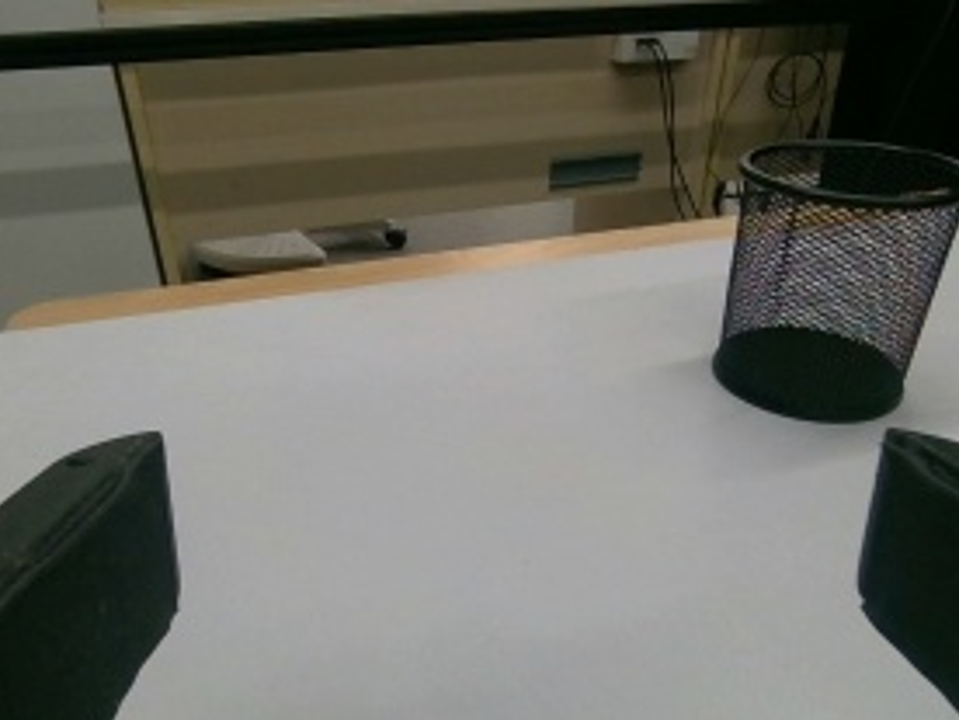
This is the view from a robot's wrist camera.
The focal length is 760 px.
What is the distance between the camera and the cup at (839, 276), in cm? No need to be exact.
30 centimeters
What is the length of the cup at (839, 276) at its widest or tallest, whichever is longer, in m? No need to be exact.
0.13 meters
